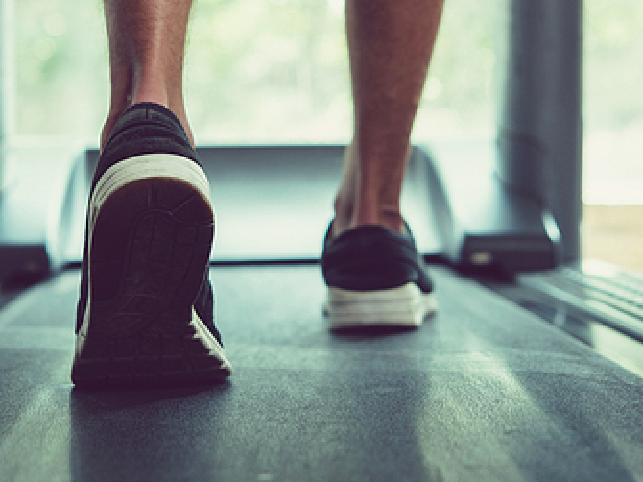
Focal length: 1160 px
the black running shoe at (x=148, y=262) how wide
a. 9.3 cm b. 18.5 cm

a.

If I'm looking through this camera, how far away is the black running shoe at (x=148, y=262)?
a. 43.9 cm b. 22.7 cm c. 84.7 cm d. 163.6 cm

c.

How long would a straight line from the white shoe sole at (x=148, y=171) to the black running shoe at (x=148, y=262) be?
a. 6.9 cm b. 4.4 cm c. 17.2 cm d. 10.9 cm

a.

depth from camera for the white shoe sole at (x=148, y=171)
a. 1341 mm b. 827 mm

b.

